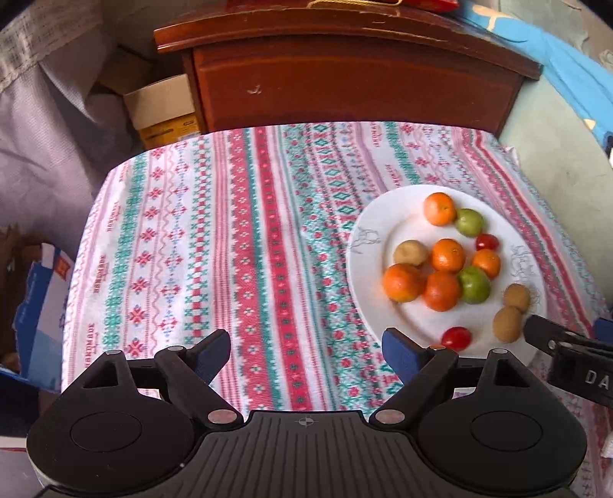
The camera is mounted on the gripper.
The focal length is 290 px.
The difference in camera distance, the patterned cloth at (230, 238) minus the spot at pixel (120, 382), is 18.4 cm.
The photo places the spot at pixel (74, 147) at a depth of 29.6 cm.
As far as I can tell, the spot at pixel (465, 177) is 30.9 cm from the camera.
